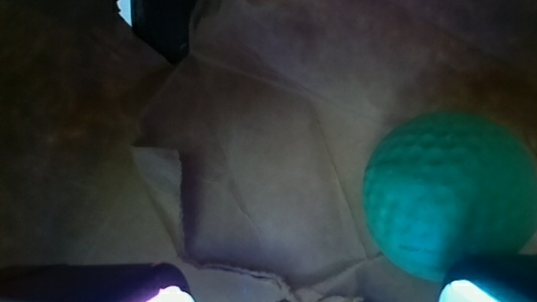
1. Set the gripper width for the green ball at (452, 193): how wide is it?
1.5 inches
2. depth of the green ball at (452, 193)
2.5 inches
